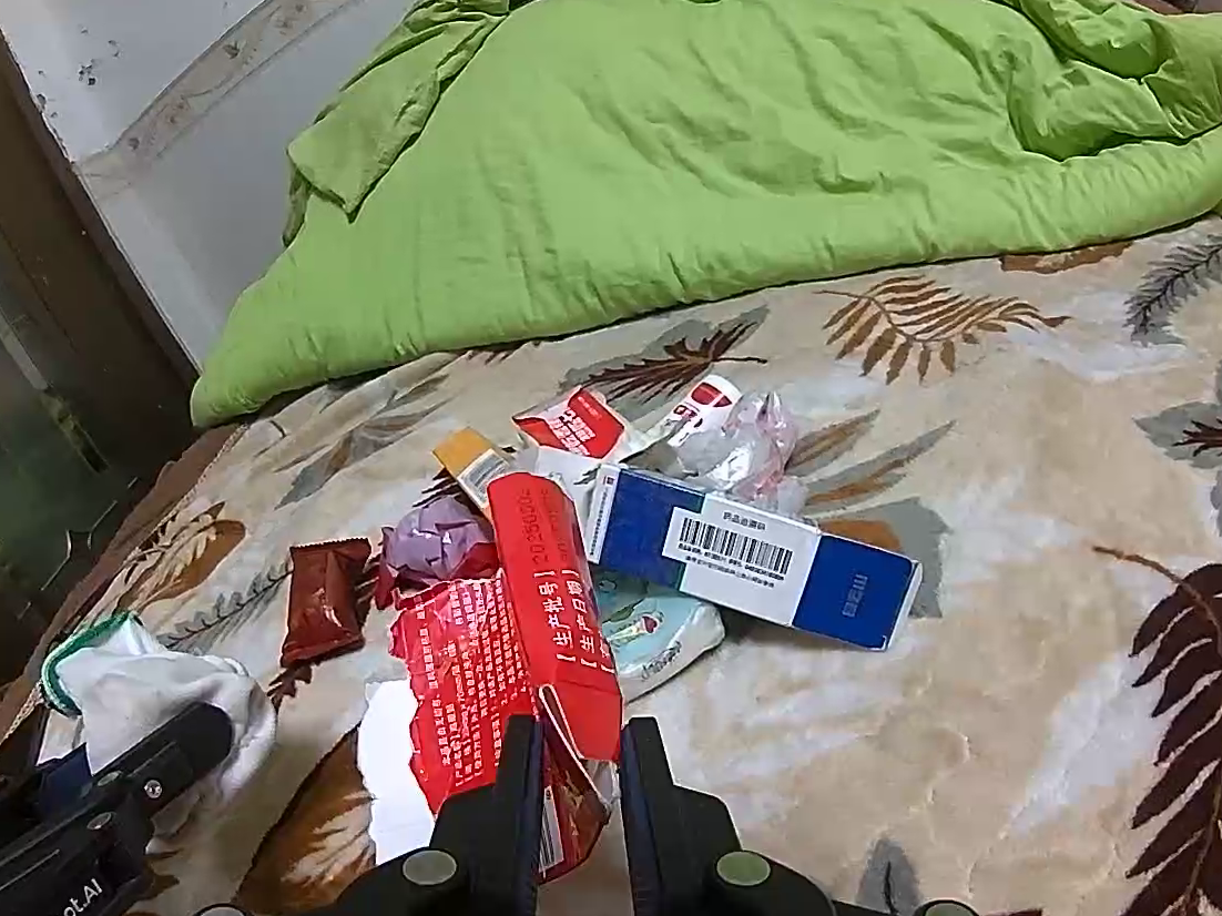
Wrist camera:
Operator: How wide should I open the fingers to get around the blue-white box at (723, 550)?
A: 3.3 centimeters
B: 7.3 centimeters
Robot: A
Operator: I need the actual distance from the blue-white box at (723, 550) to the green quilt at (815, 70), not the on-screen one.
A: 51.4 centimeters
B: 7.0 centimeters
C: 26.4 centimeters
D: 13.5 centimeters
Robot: A
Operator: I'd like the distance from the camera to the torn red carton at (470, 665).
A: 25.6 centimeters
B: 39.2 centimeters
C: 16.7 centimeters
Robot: C
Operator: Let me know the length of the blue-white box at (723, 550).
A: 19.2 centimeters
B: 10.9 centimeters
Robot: B
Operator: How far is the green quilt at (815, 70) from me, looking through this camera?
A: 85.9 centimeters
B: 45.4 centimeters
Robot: B
